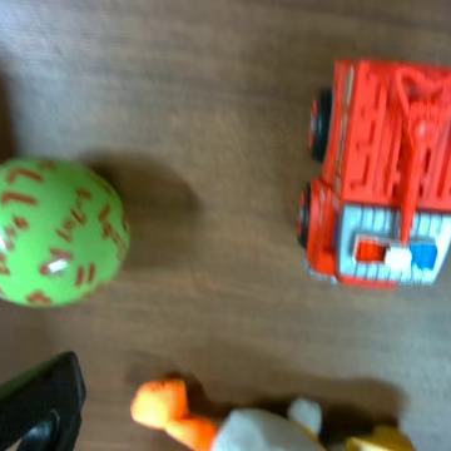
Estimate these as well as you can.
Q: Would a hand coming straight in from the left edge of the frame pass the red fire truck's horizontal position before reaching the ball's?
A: no
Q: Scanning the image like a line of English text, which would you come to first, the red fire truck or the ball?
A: the ball
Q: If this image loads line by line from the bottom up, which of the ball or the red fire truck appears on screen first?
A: the ball
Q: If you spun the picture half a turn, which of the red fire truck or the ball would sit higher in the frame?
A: the ball
